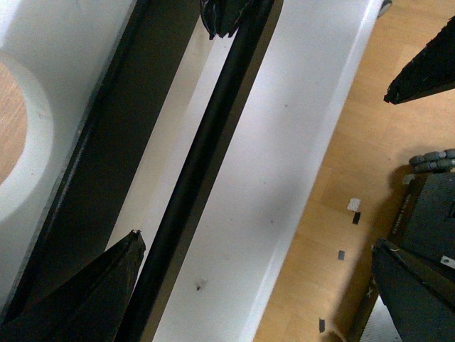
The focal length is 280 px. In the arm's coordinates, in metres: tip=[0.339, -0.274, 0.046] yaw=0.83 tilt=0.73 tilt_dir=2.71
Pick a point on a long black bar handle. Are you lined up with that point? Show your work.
Long black bar handle: pixel (190, 178)
Going straight down, the gripper lands at: (280, 229)
Offset right in the image ≈ -0.016 m
Offset up in the image ≈ 0.018 m
Image right, in the arm's axes = (cos(yaw), sin(yaw)) = (cos(0.83), sin(0.83)) = (0.675, 0.738)
Image up, in the arm's axes = (-sin(yaw), cos(yaw)) = (-0.738, 0.675)
Move = offset right * image right + offset up * image up = -0.016 * (0.675, 0.738) + 0.018 * (-0.738, 0.675) = (-0.024, 0.000) m
Goal = tip + move = (0.339, -0.274) + (-0.024, 0.000) = (0.315, -0.274) m
Distance to move = sqrt((-0.024)^2 + 0.000^2) = 0.024 m
Lined up (within 0.02 m)? 0.024 >= 0.02, so no
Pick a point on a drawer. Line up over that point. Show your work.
Drawer: pixel (276, 178)
Going straight down, the gripper lands at: (280, 229)
Offset right in the image ≈ -0.002 m
Offset up in the image ≈ 0.043 m
Image right, in the arm's axes = (cos(yaw), sin(yaw)) = (cos(0.83), sin(0.83)) = (0.675, 0.738)
Image up, in the arm's axes = (-sin(yaw), cos(yaw)) = (-0.738, 0.675)
Move = offset right * image right + offset up * image up = -0.002 * (0.675, 0.738) + 0.043 * (-0.738, 0.675) = (-0.033, 0.028) m
Goal = tip + move = (0.339, -0.274) + (-0.033, 0.028) = (0.306, -0.246) m
Distance to move = sqrt((-0.033)^2 + 0.028^2) = 0.043 m
Lined up to begin with (within 0.02 m)? 0.043 >= 0.02, so no
